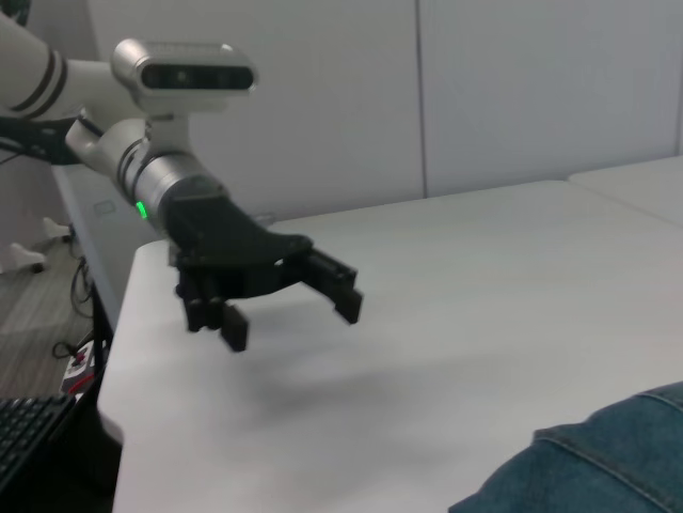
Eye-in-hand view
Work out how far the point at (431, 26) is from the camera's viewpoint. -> 31.8 in
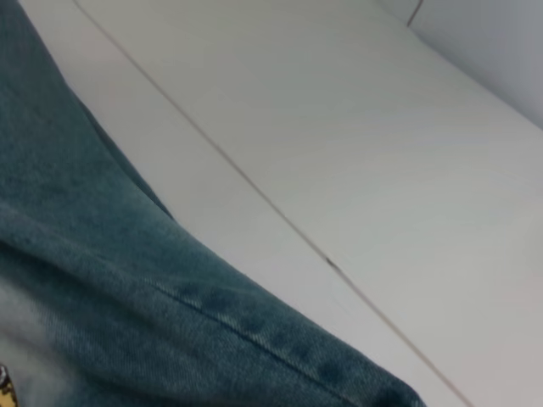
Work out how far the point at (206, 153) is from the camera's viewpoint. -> 16.7 in
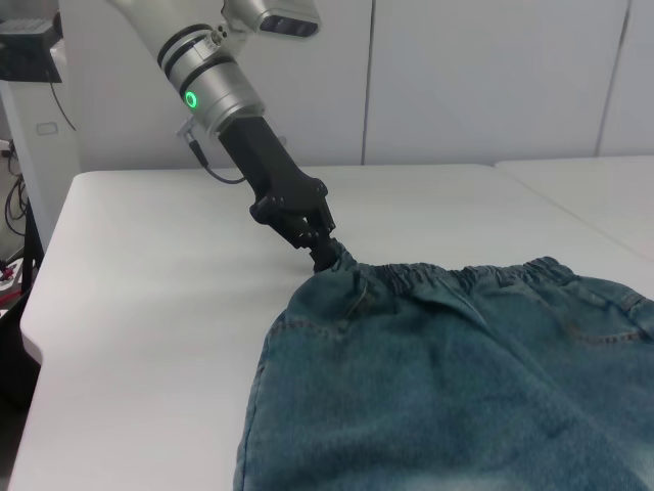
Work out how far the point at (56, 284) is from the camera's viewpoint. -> 21.1 in
